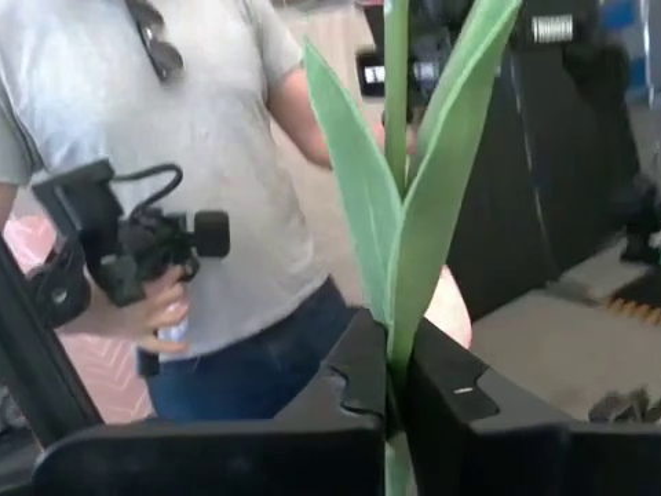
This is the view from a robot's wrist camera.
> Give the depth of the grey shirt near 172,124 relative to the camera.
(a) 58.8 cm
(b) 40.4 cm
a
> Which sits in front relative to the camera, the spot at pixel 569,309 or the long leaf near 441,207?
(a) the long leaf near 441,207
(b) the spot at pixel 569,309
a
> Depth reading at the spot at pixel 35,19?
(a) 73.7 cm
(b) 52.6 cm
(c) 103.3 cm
b
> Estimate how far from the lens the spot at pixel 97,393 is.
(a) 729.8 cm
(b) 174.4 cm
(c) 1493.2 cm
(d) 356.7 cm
b
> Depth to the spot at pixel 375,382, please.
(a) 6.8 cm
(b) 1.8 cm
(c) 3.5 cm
a
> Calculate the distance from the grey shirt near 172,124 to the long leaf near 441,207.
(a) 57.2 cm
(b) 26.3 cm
a
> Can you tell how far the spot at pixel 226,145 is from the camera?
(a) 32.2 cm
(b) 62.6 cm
b
